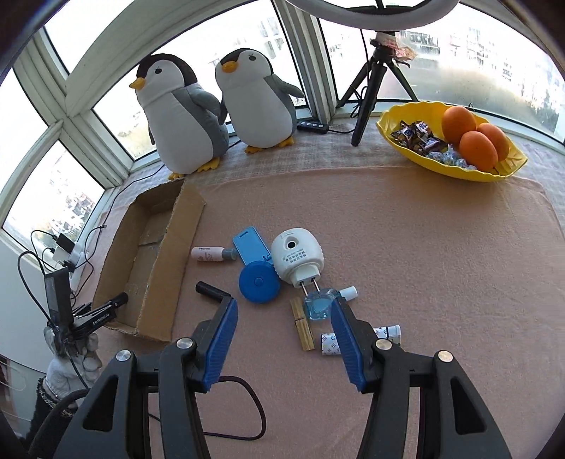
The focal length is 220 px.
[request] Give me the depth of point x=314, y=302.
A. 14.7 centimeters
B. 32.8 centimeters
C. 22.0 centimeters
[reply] C. 22.0 centimeters
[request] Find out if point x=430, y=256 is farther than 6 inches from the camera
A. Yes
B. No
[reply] A. Yes
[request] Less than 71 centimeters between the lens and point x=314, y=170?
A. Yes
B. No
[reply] A. Yes
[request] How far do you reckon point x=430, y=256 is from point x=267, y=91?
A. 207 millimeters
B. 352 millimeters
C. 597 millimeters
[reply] B. 352 millimeters
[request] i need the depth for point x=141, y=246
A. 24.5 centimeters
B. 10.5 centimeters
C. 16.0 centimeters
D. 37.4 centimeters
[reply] D. 37.4 centimeters
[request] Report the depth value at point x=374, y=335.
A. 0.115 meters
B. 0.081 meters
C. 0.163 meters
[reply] B. 0.081 meters
